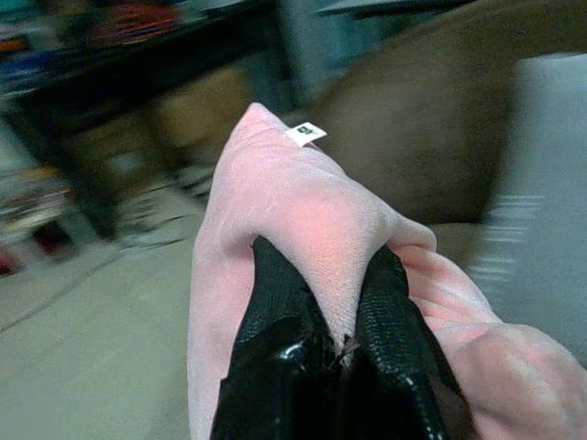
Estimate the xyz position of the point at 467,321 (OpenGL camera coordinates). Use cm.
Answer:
(5.1, -3.1, -11.2)

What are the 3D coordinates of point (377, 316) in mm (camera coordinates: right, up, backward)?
(13, -16, -61)

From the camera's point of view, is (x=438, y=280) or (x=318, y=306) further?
(x=438, y=280)

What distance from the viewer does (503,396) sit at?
0.194 ft

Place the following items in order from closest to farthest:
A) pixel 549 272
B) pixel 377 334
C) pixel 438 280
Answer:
pixel 377 334 → pixel 438 280 → pixel 549 272

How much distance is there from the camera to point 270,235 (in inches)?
3.19

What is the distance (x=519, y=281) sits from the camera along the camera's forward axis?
1.441ft

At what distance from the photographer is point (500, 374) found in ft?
0.198

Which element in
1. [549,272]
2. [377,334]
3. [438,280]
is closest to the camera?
[377,334]

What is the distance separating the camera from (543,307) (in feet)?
1.376

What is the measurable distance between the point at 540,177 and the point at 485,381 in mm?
488

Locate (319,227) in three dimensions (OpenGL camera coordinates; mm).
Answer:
(5, -2, -70)

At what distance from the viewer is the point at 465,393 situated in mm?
64

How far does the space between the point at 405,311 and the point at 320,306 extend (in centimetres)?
1.4

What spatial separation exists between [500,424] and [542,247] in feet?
1.465

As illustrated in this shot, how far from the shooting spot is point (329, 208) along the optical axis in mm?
73

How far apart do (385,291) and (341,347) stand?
0.47 inches

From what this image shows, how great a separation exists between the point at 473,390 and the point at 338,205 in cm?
4.0

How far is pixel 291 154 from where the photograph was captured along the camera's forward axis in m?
0.137

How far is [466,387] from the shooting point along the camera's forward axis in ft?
0.213

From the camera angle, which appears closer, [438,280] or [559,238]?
[438,280]
